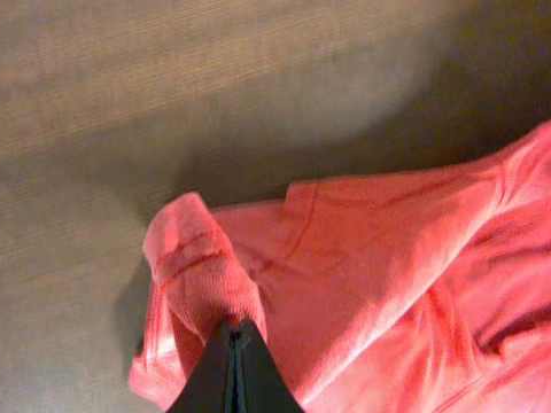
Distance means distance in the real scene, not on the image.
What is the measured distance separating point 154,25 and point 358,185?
17.4 cm

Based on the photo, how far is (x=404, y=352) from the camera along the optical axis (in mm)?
287

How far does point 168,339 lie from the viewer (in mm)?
246

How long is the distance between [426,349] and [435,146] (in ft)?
0.503

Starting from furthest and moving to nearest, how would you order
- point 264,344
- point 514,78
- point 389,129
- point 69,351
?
point 514,78 → point 389,129 → point 69,351 → point 264,344

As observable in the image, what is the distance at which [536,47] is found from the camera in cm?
30.9

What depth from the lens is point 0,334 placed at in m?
0.225

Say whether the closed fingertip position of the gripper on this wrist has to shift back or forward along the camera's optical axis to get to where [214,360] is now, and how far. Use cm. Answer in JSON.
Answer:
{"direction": "back", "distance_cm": 2.4}

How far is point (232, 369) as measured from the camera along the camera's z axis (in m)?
0.069

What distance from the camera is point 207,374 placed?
0.065 metres

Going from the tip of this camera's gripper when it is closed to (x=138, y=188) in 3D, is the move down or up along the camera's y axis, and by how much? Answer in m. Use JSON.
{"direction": "up", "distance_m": 0.046}

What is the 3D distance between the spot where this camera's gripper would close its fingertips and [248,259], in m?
0.156

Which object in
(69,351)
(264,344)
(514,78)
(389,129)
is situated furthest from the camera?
(514,78)

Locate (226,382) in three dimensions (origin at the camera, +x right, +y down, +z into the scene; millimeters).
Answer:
(-9, 31, 64)

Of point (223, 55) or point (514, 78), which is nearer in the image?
point (223, 55)

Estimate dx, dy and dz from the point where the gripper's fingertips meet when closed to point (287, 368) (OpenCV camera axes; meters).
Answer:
(0.016, 0.059, 0.119)

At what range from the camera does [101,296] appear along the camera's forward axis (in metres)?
0.240

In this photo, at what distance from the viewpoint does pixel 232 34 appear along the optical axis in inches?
9.87

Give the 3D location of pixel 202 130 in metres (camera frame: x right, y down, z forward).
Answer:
(-0.050, -0.052, 0.250)

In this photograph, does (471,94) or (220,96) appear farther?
(471,94)

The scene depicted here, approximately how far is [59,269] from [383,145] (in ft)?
0.797

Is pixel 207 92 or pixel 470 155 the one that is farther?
pixel 470 155

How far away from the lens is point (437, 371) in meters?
0.294

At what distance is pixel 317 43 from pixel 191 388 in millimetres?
255

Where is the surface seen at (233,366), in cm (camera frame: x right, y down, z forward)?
(-0.8, 3.0, 6.9)

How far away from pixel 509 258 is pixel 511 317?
0.048 metres

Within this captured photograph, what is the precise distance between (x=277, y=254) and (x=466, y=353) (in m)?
0.170
